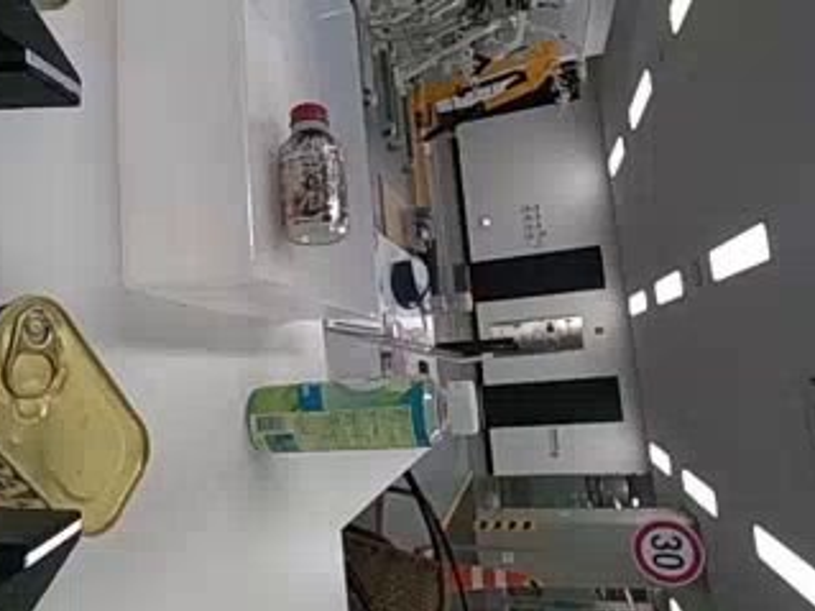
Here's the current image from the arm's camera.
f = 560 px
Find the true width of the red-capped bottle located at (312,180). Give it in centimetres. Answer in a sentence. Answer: The width across the red-capped bottle located at (312,180) works out to 6.3 cm.
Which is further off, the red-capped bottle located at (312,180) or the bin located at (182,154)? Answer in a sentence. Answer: Depth comparison of the red-capped bottle located at (312,180) and the bin located at (182,154): the farther is the red-capped bottle.
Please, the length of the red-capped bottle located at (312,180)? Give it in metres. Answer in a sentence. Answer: In real life, the red-capped bottle located at (312,180) is about 0.137 m long.
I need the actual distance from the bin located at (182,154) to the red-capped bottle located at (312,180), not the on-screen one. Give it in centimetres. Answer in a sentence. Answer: A straight line from the bin located at (182,154) to the red-capped bottle located at (312,180) would be 19.1 cm long.
